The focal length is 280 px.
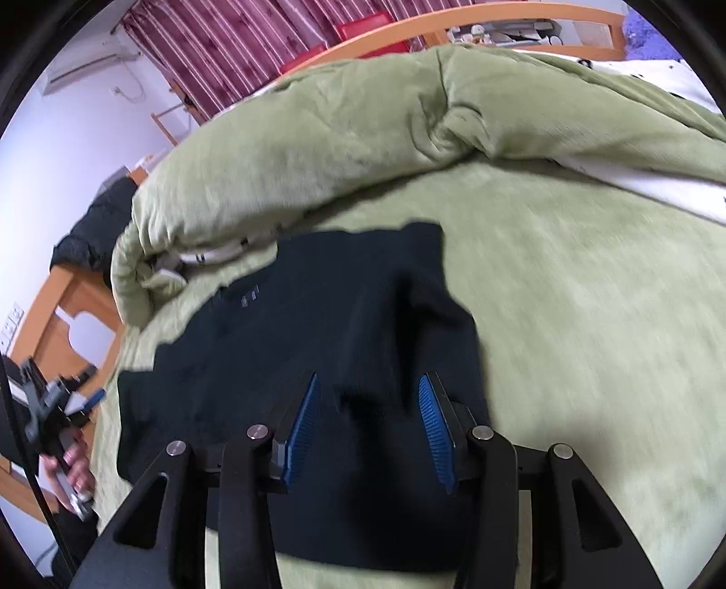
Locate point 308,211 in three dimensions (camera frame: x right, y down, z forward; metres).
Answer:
(-0.104, -0.168, 0.453)

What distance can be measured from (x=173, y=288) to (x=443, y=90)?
0.711 metres

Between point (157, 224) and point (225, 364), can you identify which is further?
point (157, 224)

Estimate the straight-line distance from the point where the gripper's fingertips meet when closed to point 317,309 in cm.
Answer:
18.1

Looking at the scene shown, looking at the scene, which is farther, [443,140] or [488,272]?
[443,140]

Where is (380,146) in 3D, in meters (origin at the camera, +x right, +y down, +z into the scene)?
(0.014, -0.219, 0.332)

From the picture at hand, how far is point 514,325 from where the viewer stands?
195mm

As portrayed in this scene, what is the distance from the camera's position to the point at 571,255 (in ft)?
0.655

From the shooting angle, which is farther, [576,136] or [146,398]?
[146,398]

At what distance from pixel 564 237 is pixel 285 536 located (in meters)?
0.360

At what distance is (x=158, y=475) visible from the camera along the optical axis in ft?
0.168

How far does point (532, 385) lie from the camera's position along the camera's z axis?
0.538 feet

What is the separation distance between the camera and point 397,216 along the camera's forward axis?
34.0 cm

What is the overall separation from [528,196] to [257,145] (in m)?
0.376

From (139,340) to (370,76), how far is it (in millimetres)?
845

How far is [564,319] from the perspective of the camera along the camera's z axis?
0.579 feet

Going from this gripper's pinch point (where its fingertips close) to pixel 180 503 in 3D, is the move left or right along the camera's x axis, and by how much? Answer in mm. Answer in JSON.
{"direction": "left", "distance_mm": 49}

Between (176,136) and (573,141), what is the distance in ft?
8.036

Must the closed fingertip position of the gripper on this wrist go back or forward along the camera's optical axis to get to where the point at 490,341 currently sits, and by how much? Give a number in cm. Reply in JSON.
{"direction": "forward", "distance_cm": 6.9}

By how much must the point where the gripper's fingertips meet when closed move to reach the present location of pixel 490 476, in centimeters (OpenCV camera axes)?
(3.1, 0.7, -7.1)

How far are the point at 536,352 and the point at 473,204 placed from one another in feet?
0.637

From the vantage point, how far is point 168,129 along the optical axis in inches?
54.00

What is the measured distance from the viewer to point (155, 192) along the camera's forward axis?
403 mm

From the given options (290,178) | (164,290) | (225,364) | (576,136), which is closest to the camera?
(576,136)

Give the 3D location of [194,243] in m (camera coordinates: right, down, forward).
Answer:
(-0.344, -0.128, 0.463)

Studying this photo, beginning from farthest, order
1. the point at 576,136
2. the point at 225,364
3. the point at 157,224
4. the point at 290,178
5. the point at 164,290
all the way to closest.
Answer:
the point at 164,290, the point at 157,224, the point at 290,178, the point at 225,364, the point at 576,136

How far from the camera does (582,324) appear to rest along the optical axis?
166 mm
